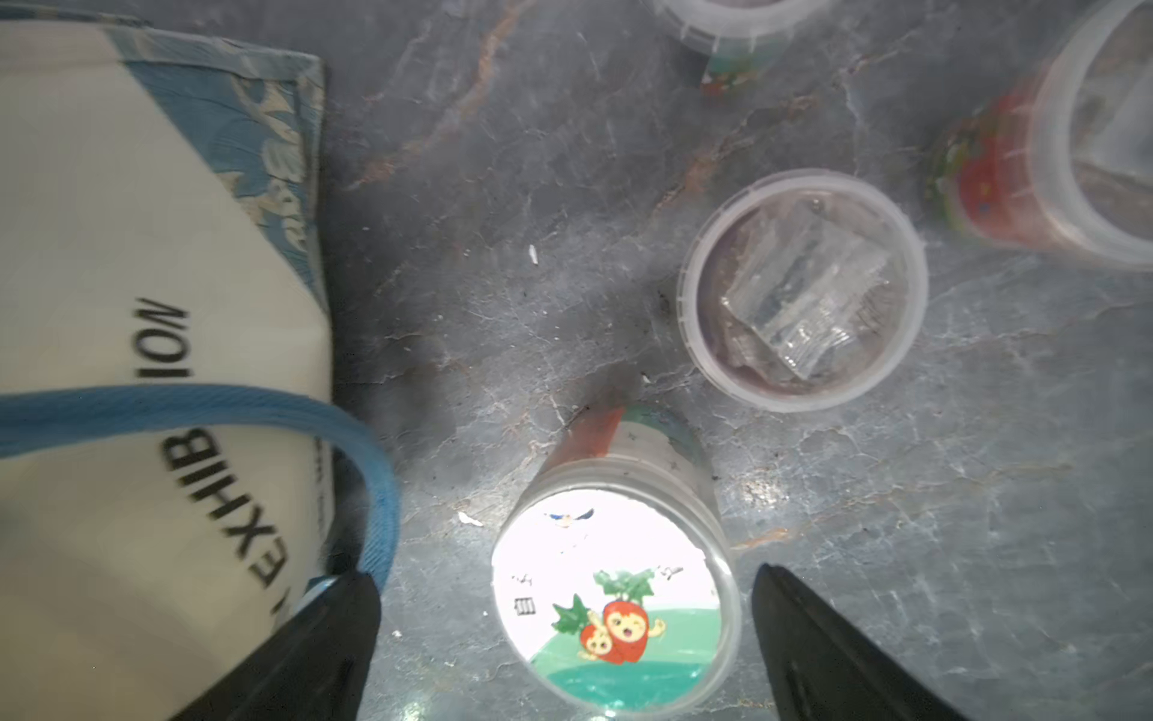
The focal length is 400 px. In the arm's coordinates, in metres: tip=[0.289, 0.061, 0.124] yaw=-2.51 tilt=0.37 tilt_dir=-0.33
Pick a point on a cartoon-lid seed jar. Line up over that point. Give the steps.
Cartoon-lid seed jar: pixel (615, 599)
Where the gripper would land: (590, 513)
Error right in the picture ≈ 0.009 m
Error up in the picture ≈ -0.027 m
Picture right, in the arm's axes = (cos(yaw), sin(yaw)) = (cos(-2.51), sin(-2.51)) = (-0.807, -0.590)
Picture up, in the arm's axes = (-sin(yaw), cos(yaw)) = (0.590, -0.807)
Move = error right · picture right + error up · picture up = 0.009 · (-0.807, -0.590) + (-0.027) · (0.590, -0.807) = (-0.023, 0.016) m
New position = tip + move = (0.289, 0.061) + (-0.023, 0.016) = (0.266, 0.077) m
Distance to move = √((-0.023)² + 0.016²) = 0.028 m
Lined up before moving (within 0.02 m)? 0.028 ≥ 0.02, so no
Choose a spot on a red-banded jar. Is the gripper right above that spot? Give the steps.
Red-banded jar: pixel (1030, 155)
Where the gripper would land: (590, 513)
Error right in the picture ≈ 0.114 m
Error up in the picture ≈ 0.099 m
Picture right, in the arm's axes = (cos(yaw), sin(yaw)) = (cos(-2.51), sin(-2.51)) = (-0.807, -0.590)
Picture up, in the arm's axes = (-sin(yaw), cos(yaw)) = (0.590, -0.807)
Move = error right · picture right + error up · picture up = 0.114 · (-0.807, -0.590) + 0.099 · (0.590, -0.807) = (-0.034, -0.147) m
New position = tip + move = (0.289, 0.061) + (-0.034, -0.147) = (0.255, -0.086) m
Distance to move = √((-0.034)² + (-0.147)²) = 0.151 m
Lined up (within 0.02 m)? 0.151 ≥ 0.02, so no
